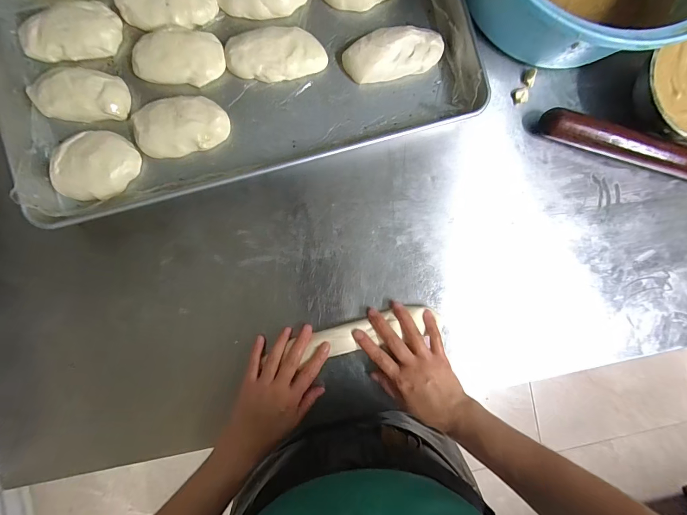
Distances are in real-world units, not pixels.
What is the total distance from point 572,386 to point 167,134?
1.72 metres

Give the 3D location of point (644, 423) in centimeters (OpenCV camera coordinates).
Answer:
(126.8, 70.3, 142.6)

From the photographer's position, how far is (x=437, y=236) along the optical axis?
48.8 cm

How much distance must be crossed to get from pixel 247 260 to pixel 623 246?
0.56 metres

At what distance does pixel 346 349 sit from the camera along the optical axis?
454 mm

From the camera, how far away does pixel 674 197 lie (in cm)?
51.4

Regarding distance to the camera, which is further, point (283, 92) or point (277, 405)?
point (283, 92)

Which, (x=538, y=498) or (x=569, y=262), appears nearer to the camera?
(x=538, y=498)

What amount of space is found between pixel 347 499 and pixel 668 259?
0.58 meters

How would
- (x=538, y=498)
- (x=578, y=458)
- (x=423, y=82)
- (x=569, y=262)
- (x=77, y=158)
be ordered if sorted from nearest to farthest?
(x=538, y=498) → (x=77, y=158) → (x=423, y=82) → (x=569, y=262) → (x=578, y=458)

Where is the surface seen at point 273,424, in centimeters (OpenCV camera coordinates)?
(-8.7, 20.8, 42.0)

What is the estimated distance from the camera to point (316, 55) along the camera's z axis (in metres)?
0.46

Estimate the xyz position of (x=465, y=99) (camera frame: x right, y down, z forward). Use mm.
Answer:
(168, -218, 467)

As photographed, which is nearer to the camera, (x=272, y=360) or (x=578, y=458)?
(x=272, y=360)

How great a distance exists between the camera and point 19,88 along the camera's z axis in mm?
430

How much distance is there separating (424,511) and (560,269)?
0.47 meters

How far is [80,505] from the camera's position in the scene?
1327mm

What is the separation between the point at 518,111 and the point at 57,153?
631 millimetres

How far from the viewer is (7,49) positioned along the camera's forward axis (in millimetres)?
426

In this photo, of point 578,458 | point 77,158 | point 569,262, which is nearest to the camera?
point 77,158

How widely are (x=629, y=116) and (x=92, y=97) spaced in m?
0.75

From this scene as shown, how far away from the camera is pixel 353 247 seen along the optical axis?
0.48 meters

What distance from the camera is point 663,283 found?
0.50 m
